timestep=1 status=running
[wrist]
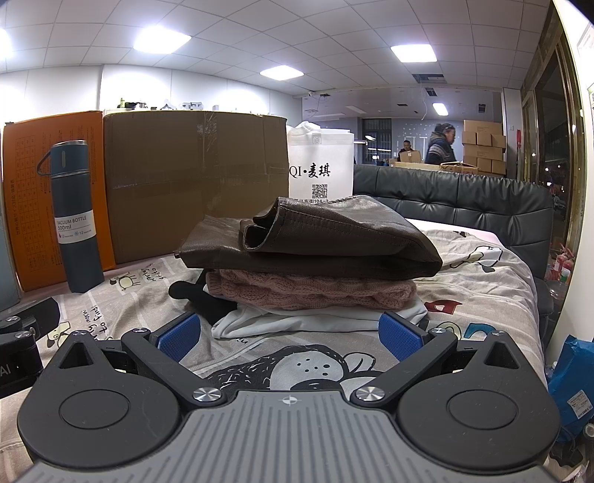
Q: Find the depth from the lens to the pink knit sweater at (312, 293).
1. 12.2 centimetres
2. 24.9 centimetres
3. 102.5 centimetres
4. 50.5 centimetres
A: 2. 24.9 centimetres
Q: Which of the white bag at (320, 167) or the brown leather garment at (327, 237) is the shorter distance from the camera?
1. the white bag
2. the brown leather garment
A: 2. the brown leather garment
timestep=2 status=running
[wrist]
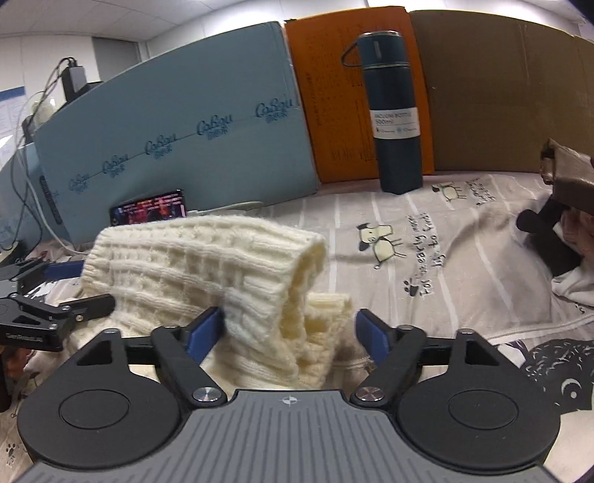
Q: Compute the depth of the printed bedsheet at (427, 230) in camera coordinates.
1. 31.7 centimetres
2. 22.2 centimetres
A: 2. 22.2 centimetres
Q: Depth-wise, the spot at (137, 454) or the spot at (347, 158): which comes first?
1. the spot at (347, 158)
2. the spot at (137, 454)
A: 2. the spot at (137, 454)
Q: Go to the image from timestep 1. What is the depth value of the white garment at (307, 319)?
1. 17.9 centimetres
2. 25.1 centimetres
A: 2. 25.1 centimetres
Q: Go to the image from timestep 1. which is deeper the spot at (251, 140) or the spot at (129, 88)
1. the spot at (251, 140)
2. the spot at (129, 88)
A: 2. the spot at (129, 88)
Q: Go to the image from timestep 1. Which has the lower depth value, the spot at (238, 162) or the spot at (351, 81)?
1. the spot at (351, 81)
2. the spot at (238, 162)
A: 2. the spot at (238, 162)
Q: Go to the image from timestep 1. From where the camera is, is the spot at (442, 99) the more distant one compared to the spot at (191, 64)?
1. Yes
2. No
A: 1. Yes
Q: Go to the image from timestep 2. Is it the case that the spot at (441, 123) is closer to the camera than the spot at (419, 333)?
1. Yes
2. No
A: 2. No
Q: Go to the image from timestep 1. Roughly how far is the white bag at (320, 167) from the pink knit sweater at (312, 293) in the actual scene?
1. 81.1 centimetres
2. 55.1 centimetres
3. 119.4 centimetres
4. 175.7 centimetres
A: 2. 55.1 centimetres
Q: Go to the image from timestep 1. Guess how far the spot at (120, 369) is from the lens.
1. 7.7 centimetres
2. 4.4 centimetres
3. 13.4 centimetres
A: 1. 7.7 centimetres
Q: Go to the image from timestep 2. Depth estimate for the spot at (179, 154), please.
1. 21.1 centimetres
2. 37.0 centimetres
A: 2. 37.0 centimetres
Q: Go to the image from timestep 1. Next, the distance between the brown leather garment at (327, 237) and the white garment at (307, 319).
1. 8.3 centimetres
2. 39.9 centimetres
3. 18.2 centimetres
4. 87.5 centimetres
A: 1. 8.3 centimetres
